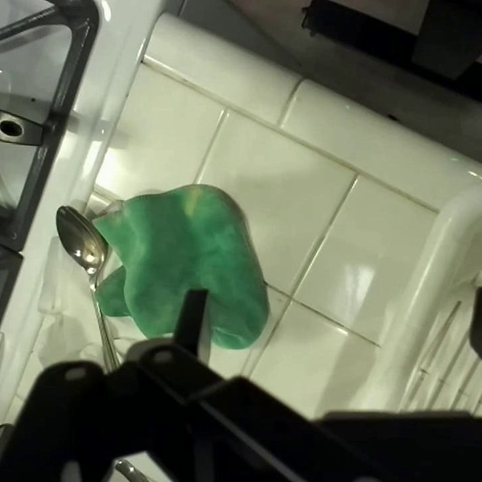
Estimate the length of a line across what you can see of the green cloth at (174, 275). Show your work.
Actual span ≈ 13.5 cm
Endpoints: (97, 291), (257, 258)
Span in pixels = √((257 − 97)² + (291 − 258)²) = 163 px
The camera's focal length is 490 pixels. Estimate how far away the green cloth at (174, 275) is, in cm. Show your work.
Distance from the camera = focal length × actual span / span in pixels = 490 × 13.5 / 163 = 40.6 cm
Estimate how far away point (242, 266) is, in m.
0.389
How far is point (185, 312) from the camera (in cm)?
14.0
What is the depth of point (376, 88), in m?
1.134
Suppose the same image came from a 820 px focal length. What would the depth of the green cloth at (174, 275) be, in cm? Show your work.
Distance from the camera = focal length × actual span / span in pixels = 820 × 13.5 / 163 = 67.9 cm
